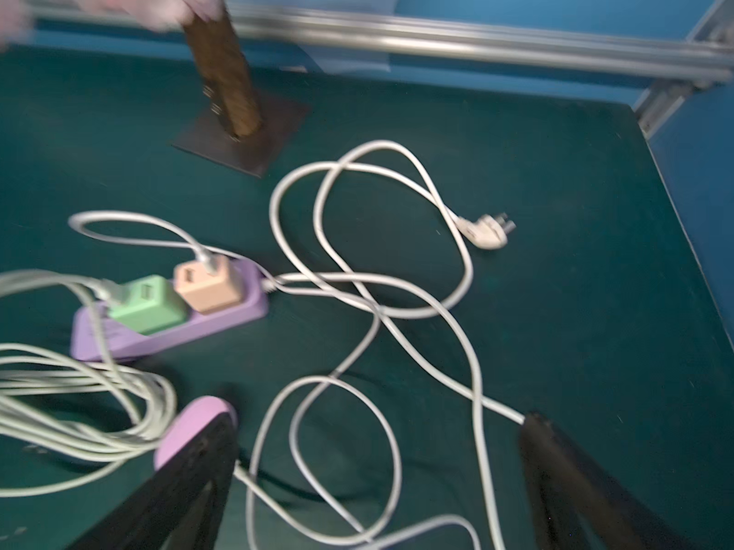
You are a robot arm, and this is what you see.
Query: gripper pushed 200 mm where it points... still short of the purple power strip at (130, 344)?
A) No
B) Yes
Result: A) No
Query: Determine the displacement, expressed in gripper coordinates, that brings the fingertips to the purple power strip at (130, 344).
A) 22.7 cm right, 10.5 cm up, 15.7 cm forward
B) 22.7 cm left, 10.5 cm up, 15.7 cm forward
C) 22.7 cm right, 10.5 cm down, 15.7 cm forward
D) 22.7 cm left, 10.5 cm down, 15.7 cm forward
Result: D) 22.7 cm left, 10.5 cm down, 15.7 cm forward
